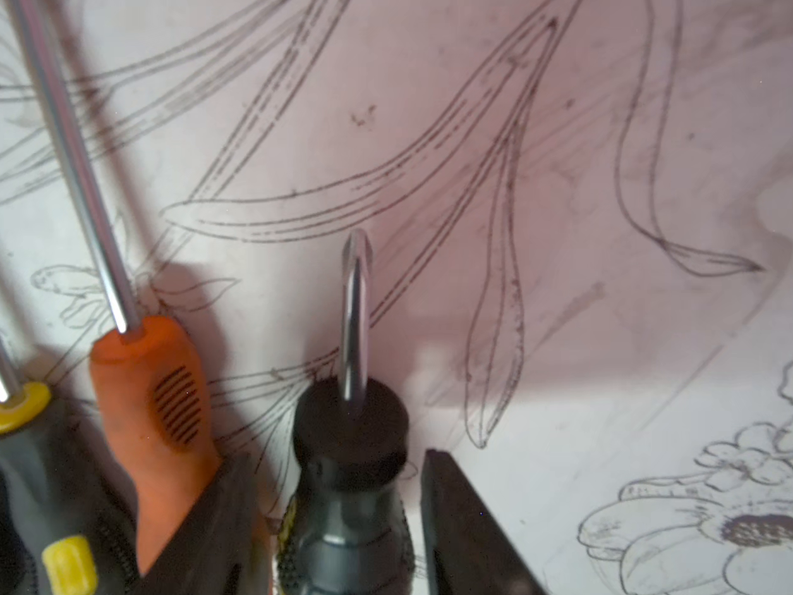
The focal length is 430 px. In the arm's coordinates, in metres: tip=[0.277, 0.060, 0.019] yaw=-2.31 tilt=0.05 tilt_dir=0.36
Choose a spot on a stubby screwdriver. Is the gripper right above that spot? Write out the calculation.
Stubby screwdriver: at (348, 521)
Spot straight below the gripper: (340, 480)
Gap right in the picture ≈ 0.002 m
Gap up in the picture ≈ -0.001 m
Picture right, in the arm's axes = (cos(yaw), sin(yaw)) = (cos(-2.31), sin(-2.31)) = (-0.674, -0.739)
Picture up, in the arm's axes = (-sin(yaw), cos(yaw)) = (0.739, -0.674)
Move = gap right × picture right + gap up × picture up = 0.002 × (-0.674, -0.739) + (-0.001) × (0.739, -0.674) = (-0.002, -0.001) m
Goal = tip + move = (0.277, 0.060) + (-0.002, -0.001) = (0.275, 0.059) m
Distance to move = √((-0.002)² + (-0.001)²) = 0.002 m
Lined up (within 0.02 m)? 0.002 < 0.02, so yes
